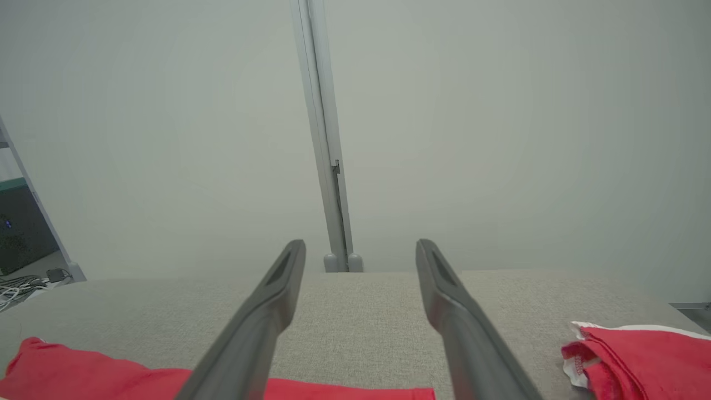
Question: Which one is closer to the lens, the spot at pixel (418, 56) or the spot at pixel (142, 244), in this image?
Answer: The spot at pixel (418, 56).

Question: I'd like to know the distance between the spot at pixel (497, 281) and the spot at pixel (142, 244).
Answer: Approx. 101.0 centimetres.

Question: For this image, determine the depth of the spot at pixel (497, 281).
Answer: Approx. 38.5 centimetres.

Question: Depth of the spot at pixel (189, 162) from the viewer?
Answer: Approx. 74.8 centimetres.

